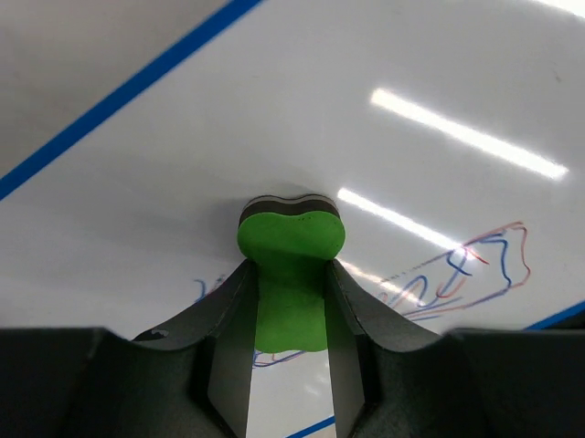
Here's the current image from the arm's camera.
Judging from the image, how far is point (90, 218) from point (430, 312)?
A: 156 mm B: 297 mm
A

the depth at point (505, 230)?
A: 280 mm B: 155 mm C: 507 mm
B

What's nearer the camera in this picture, point (558, 290) or point (201, 198)?
A: point (558, 290) B: point (201, 198)
B

Which has the larger distance to the camera, point (321, 417) or point (375, 43)?
A: point (375, 43) B: point (321, 417)
B

how far point (505, 230) from point (558, 290)
A: 99 mm B: 51 mm
B

Tell me the distance between the camera and point (430, 312).
A: 173 mm B: 89 mm C: 336 mm D: 654 mm
A

What's the distance to point (90, 218) from the camera position?
A: 137 mm B: 517 mm C: 266 mm
A

Estimate the distance that separates point (375, 43) and point (321, 417).
A: 427 mm B: 891 mm C: 205 mm D: 1858 mm
C

